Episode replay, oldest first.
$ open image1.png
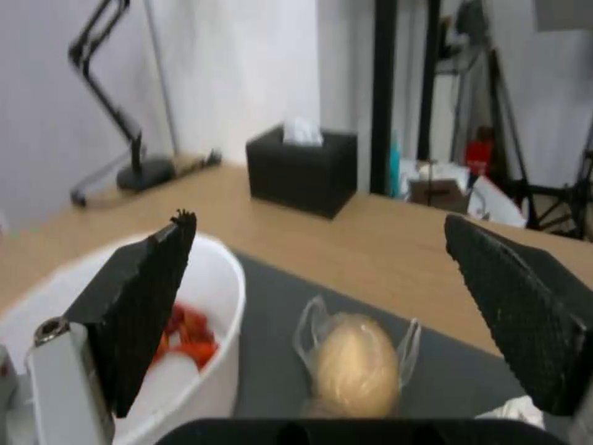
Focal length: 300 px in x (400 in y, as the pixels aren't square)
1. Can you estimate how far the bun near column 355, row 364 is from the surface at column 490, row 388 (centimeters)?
14.6 centimetres
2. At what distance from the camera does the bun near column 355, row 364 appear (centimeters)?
25.4 centimetres
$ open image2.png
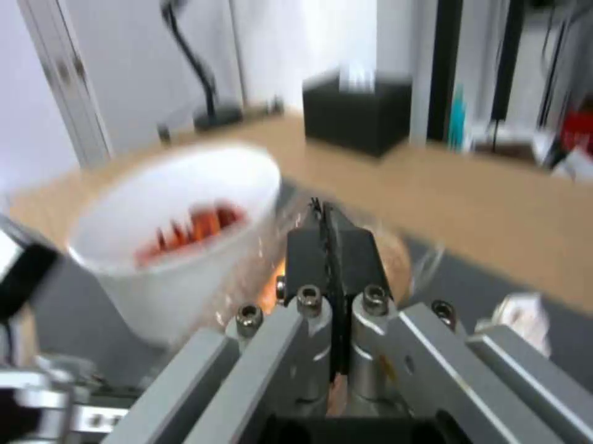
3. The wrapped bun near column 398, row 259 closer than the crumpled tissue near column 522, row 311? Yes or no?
no
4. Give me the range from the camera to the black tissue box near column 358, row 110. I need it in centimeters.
58.2 centimetres
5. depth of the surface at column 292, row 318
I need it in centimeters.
8.0 centimetres
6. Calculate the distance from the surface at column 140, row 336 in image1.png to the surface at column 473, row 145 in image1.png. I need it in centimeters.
256.7 centimetres
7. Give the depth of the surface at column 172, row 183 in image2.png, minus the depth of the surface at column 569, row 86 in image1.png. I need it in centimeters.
-156.9 centimetres
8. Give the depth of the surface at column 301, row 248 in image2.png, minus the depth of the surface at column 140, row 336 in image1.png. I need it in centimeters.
2.9 centimetres
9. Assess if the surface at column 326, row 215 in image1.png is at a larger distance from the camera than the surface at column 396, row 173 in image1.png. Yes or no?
no
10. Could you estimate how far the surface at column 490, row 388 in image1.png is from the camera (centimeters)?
29.0 centimetres
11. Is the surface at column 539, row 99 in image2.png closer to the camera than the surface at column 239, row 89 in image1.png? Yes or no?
no
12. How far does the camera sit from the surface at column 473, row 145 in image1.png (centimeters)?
222.8 centimetres
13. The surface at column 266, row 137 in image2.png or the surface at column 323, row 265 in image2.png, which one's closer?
the surface at column 323, row 265 in image2.png
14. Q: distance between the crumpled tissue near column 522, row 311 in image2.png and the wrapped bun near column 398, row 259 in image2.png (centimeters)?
10.3 centimetres
